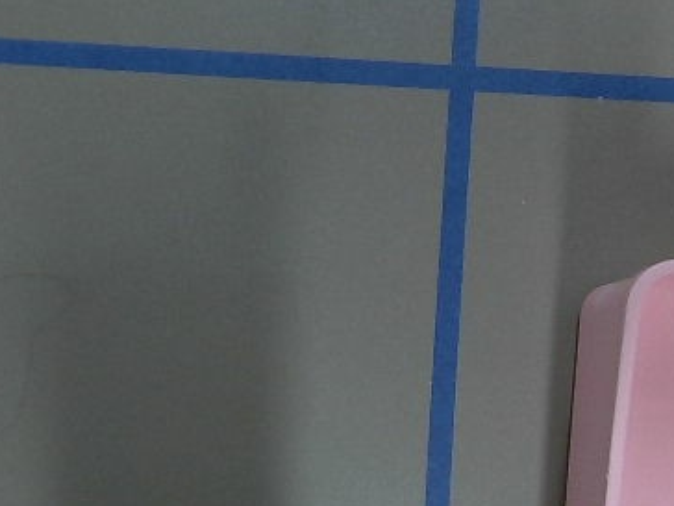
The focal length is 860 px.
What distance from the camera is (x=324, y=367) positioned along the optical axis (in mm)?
350

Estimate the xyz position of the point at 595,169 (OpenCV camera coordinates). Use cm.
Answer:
(10.5, -3.4, 34.4)

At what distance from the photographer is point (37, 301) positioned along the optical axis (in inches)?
14.12

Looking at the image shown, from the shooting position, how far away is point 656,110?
343 mm

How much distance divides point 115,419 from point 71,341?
36 mm

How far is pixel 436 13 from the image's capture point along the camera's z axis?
35.0 cm

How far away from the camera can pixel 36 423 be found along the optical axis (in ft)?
1.175

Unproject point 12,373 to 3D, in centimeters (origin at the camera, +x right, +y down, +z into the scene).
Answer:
(-13.2, 4.9, 35.9)

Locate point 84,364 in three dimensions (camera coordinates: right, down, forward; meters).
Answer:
(-0.103, 0.046, 0.357)

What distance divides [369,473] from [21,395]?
0.478 feet

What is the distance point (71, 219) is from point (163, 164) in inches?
1.73

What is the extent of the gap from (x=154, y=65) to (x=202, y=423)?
0.146 m

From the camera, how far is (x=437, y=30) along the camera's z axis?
349 millimetres

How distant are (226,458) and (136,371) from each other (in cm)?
5.1

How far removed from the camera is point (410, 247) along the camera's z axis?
0.349 metres

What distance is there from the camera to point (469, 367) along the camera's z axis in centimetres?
34.6

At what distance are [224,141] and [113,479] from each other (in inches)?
5.71

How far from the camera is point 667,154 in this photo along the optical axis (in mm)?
342
